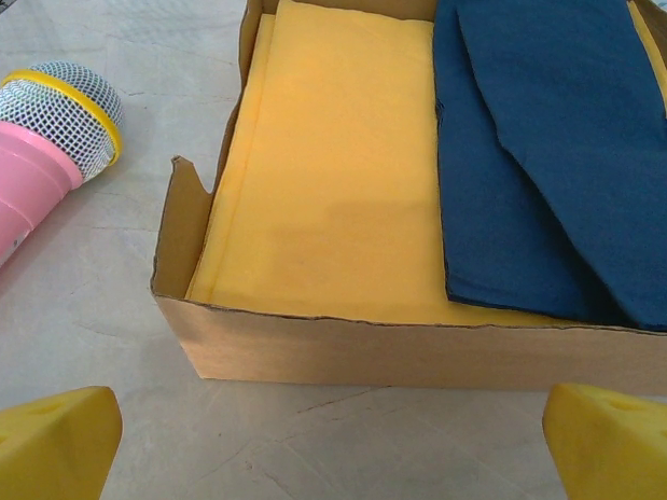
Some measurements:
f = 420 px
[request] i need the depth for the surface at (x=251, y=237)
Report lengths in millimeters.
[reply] 151
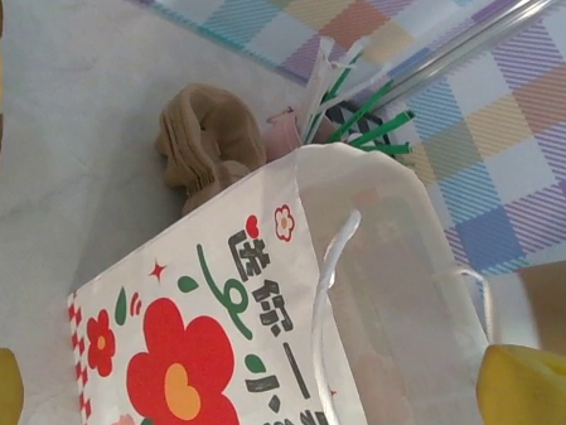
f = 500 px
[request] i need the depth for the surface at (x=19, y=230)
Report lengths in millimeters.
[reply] 388
